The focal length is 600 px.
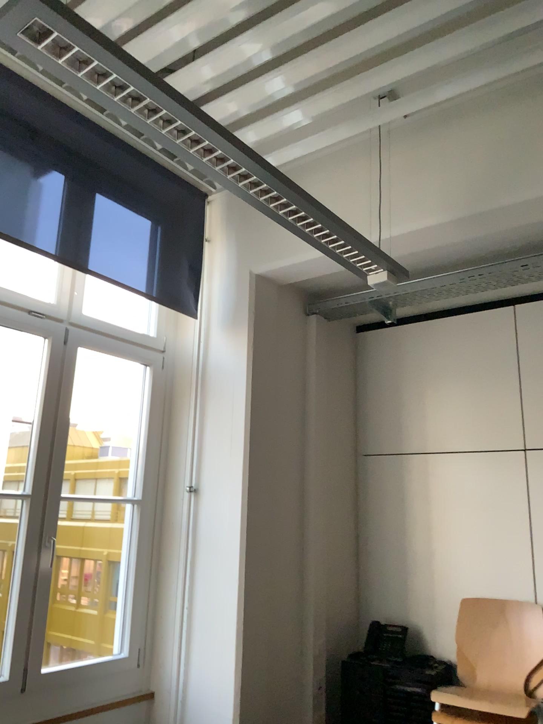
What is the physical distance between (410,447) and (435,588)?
0.79m

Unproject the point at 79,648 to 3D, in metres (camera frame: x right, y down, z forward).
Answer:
(-1.08, 1.66, 3.42)

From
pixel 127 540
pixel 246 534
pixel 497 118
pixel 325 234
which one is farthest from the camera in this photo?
pixel 127 540

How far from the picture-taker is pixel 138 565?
3.09 m

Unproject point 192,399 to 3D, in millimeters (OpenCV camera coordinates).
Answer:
(-418, 239, 3234)

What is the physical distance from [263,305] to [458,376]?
122 cm

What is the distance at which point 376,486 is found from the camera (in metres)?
3.69

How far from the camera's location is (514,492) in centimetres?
320

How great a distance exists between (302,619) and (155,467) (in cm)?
111

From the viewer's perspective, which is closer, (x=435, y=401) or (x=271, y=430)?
(x=271, y=430)

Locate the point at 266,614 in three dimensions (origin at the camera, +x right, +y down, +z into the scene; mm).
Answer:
(-23, 1291, 3004)

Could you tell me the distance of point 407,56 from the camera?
89.1 inches

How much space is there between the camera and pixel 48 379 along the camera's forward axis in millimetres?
2777

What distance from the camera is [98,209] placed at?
3305 millimetres

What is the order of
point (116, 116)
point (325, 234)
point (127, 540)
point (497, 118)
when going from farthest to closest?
point (127, 540)
point (497, 118)
point (325, 234)
point (116, 116)

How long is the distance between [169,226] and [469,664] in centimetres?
282

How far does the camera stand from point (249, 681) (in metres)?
2.82

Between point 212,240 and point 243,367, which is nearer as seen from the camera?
point 243,367

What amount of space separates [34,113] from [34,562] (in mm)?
2030

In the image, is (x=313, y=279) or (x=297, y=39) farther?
(x=313, y=279)

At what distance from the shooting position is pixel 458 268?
300 cm

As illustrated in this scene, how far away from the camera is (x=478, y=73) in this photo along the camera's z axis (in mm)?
2254

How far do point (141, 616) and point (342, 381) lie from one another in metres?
1.73
